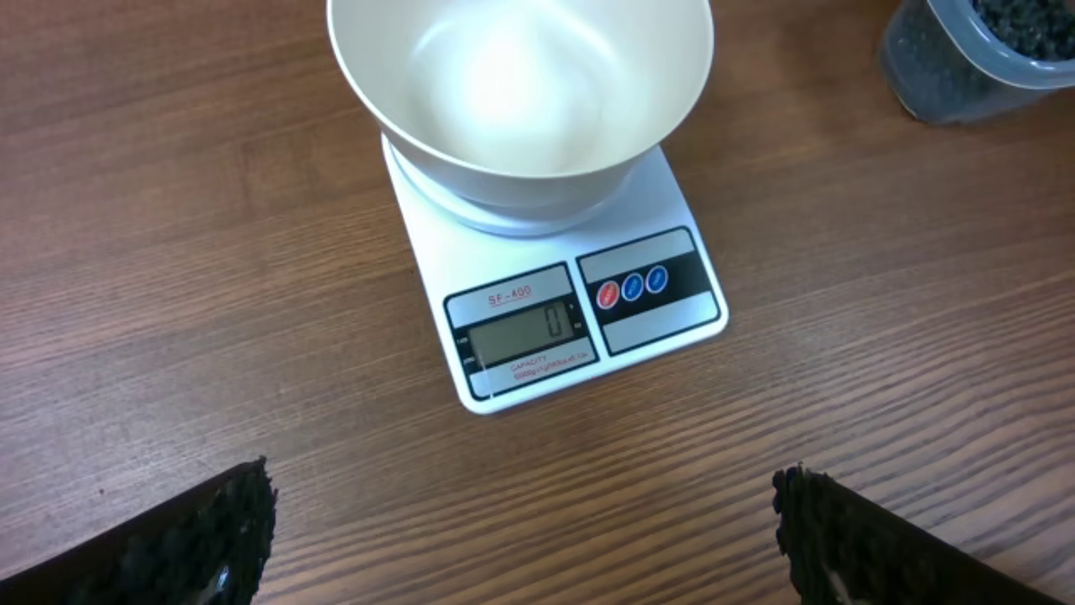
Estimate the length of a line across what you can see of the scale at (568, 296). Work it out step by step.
Actual size ≈ 15.0 cm
Opposite edges: (424, 281), (682, 195)
Apparent size = sqrt((682 - 424)^2 + (281 - 195)^2) = 272 px
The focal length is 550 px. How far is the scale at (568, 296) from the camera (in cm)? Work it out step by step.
Depth = focal length * actual size / apparent size = 550 * 15.0 / 272 = 30.3 cm
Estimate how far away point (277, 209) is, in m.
0.305
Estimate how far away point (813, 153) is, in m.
0.353
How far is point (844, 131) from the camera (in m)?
0.360
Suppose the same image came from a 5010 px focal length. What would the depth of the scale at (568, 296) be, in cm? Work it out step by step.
Depth = focal length * actual size / apparent size = 5010 * 15.0 / 272 = 276.3 cm
